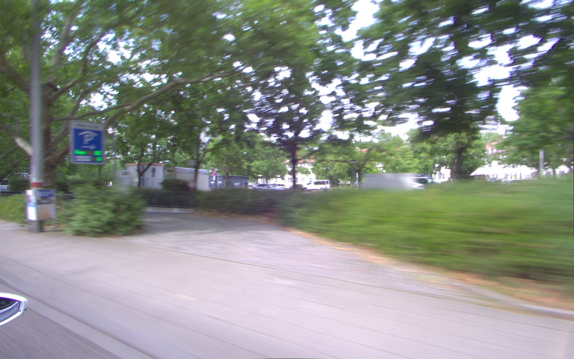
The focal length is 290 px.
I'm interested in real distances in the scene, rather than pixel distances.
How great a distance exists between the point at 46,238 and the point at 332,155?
19.8 metres

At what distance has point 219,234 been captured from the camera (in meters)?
8.63

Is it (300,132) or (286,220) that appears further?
(300,132)

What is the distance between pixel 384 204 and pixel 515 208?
8.04 ft

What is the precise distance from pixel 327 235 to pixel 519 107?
66.4 ft

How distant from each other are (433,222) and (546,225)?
55.1 inches

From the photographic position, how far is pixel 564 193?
4.60 metres

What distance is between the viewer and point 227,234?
851 cm

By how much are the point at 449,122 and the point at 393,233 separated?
929 cm

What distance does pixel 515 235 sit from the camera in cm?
393

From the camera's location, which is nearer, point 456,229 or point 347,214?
point 456,229

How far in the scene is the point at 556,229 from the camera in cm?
377

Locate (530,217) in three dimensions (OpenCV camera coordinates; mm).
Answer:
(3324, 430, 4009)

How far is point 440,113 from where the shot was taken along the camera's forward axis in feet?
41.2

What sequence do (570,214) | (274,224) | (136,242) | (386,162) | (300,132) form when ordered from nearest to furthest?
(570,214)
(136,242)
(274,224)
(300,132)
(386,162)

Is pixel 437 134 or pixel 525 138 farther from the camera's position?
pixel 525 138

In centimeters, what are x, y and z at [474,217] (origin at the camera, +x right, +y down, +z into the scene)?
(279, 46, 437)

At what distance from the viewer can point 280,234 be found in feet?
28.0

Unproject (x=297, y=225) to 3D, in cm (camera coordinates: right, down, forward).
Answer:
(30, 121, 918)

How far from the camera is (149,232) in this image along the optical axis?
9.05 meters

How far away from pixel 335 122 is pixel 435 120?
23.0 ft

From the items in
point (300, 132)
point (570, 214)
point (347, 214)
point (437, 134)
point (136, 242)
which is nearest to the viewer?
point (570, 214)

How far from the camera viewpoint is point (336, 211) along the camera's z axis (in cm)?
797
